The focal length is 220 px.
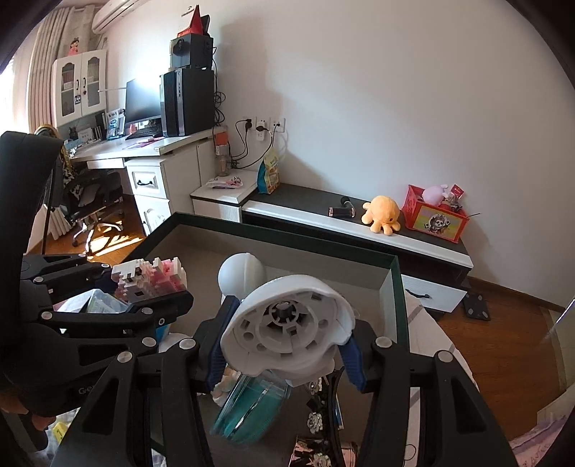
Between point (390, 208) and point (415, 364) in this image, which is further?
point (390, 208)

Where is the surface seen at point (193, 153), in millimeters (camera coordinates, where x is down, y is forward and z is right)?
(-466, 978, -450)

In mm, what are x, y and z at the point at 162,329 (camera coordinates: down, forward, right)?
(67, 152, -97)

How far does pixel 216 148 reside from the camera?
1.115 meters

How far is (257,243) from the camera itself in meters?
0.256

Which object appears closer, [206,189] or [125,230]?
[206,189]

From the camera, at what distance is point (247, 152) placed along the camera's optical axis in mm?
1201

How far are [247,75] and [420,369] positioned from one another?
53.17 inches

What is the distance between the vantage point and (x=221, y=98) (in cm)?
106.4

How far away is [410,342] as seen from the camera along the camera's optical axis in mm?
190

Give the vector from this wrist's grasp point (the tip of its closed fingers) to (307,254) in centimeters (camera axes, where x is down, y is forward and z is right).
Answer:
(-2.7, 11.6, 2.6)

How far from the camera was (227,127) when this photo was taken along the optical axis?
1153mm

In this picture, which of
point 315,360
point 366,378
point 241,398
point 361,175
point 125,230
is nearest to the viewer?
point 366,378

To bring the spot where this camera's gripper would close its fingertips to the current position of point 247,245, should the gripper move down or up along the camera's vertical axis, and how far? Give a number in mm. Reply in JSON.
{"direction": "up", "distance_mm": 37}

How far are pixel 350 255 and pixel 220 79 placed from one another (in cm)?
132.3

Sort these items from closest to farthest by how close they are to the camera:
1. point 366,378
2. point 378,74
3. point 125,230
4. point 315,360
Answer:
point 366,378 < point 315,360 < point 378,74 < point 125,230

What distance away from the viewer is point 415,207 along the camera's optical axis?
890 mm

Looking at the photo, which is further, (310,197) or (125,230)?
(125,230)

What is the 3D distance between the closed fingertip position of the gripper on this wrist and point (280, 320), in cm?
3.1

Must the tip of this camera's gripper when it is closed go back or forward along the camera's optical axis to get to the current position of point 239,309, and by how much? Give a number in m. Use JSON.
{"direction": "back", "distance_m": 0.046}

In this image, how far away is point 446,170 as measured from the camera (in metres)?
0.903

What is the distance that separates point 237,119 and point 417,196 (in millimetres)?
1072

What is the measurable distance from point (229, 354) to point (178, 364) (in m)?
0.024

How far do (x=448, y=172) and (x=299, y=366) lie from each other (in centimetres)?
128.4

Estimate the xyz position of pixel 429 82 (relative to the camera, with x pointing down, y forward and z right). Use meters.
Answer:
(-0.812, 0.682, 0.722)

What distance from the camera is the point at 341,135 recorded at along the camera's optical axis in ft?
3.329

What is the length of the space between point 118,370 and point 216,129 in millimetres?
1302
